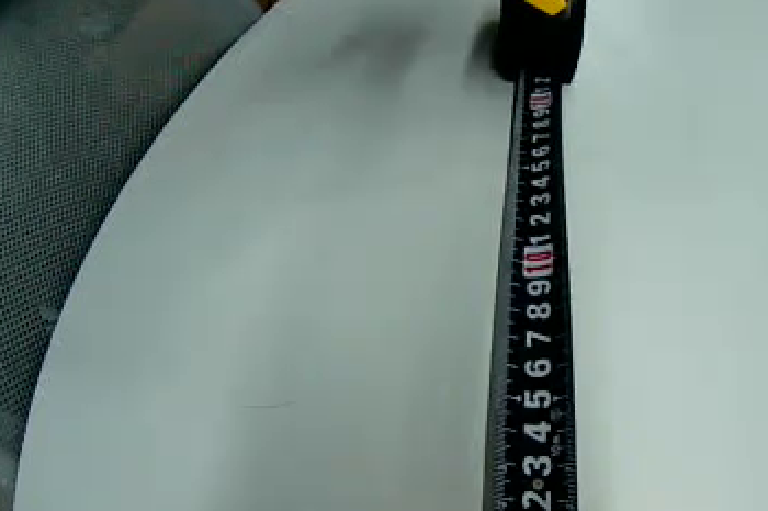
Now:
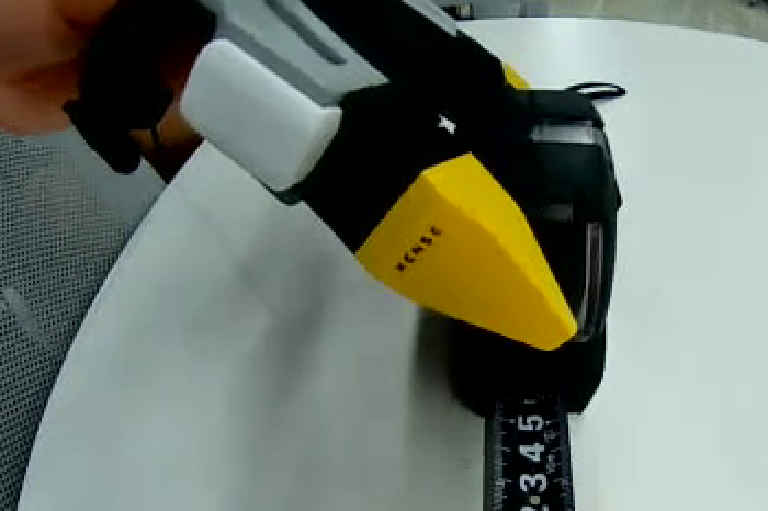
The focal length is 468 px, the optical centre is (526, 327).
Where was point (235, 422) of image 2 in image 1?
[343, 98]
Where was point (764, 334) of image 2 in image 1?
[702, 76]
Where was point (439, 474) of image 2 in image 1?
[482, 107]
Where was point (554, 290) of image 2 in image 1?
out of view
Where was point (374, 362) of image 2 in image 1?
[443, 67]
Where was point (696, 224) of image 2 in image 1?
[664, 27]
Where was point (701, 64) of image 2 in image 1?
out of view
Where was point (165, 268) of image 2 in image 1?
[278, 47]
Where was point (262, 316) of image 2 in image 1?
[363, 55]
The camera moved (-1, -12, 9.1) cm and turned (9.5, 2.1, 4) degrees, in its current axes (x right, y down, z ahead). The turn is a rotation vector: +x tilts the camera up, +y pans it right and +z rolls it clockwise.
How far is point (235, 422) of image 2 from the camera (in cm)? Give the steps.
In image 1: (343, 98)
Lens distortion: too large to triangulate
Depth by eye ≈ 15.1 cm
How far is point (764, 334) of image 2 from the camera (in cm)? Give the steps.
In image 1: (702, 76)
Lens distortion: too large to triangulate
Depth by eye ≈ 17.5 cm
